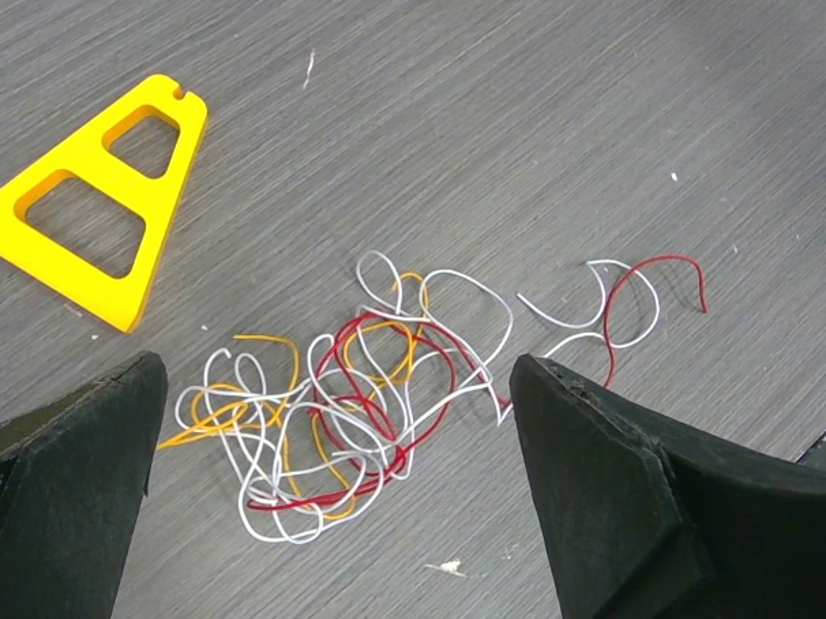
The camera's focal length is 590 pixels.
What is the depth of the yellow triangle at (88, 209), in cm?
30.2
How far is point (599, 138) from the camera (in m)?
0.37
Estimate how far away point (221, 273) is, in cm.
32.0
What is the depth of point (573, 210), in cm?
36.1
